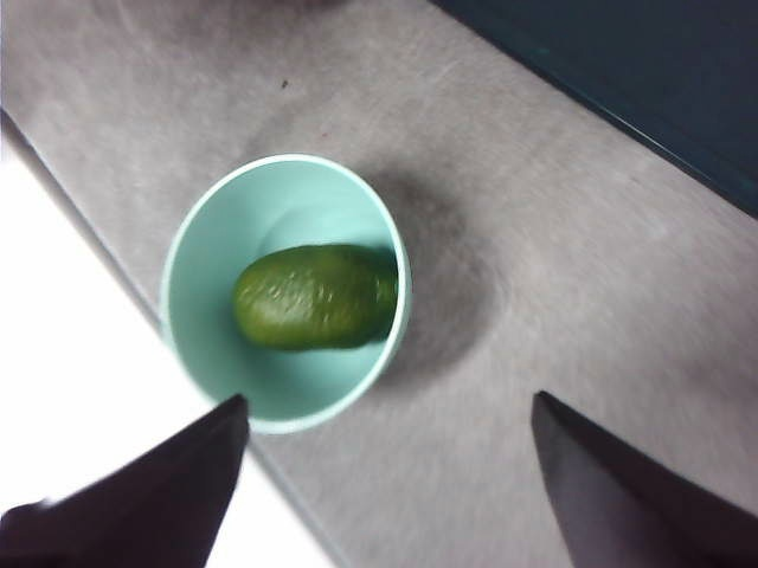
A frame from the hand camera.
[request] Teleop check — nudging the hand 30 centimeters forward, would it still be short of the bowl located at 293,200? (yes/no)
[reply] No.
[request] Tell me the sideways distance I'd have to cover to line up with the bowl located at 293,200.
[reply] It comes to 48 millimeters to the left.
